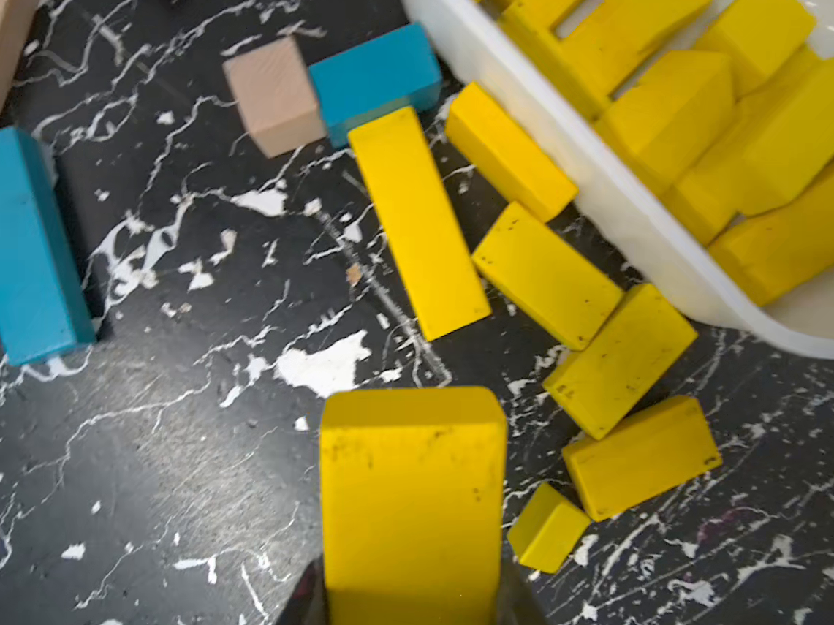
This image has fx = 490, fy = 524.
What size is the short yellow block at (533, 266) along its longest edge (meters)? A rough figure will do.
0.06 meters
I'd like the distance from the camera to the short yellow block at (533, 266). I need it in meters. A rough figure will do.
0.21 meters
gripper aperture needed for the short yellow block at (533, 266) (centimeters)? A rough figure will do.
3 centimeters
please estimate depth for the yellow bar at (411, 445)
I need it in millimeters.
68 millimeters
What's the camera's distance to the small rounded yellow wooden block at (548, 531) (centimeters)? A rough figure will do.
20 centimeters
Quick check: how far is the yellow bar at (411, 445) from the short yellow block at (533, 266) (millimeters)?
151 millimeters
